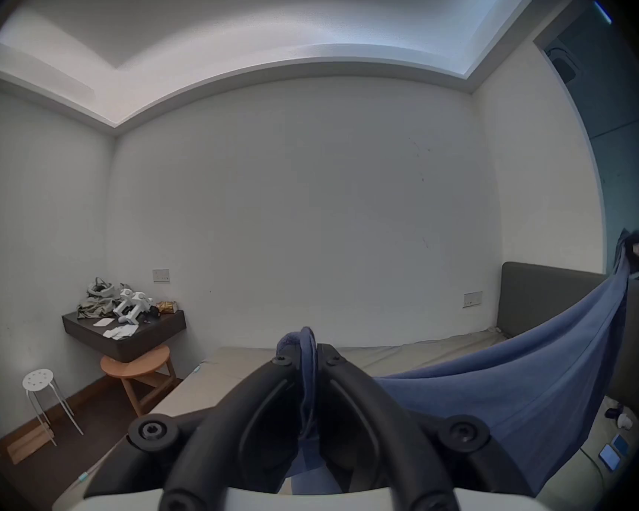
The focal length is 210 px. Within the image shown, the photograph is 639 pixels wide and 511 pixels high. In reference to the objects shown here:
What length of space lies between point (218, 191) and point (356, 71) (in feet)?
4.157

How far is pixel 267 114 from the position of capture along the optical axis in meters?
1.170

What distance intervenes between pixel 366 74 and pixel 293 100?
1.880 feet

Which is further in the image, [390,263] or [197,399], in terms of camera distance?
[390,263]

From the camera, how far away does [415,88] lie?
1.123 m

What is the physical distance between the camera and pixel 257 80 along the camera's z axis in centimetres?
110.8

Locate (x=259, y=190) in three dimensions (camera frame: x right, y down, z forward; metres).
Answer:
(-0.361, -0.395, 1.201)

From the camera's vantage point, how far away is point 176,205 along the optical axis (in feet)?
4.006

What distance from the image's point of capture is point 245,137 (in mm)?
1183

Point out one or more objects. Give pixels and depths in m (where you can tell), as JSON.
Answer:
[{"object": "wooden stool", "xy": [137, 363], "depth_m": 0.729}, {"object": "shirt", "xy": [493, 386]}, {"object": "white stool", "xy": [39, 381]}]

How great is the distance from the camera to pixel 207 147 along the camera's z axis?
1.193m

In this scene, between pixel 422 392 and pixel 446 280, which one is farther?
pixel 446 280

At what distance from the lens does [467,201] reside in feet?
3.800

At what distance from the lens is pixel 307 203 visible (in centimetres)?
119.6

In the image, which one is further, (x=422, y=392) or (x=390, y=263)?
(x=390, y=263)

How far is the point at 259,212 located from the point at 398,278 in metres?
0.914

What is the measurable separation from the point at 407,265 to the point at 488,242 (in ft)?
2.165

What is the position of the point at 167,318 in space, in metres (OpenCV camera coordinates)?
(-0.975, 0.411, 1.093)
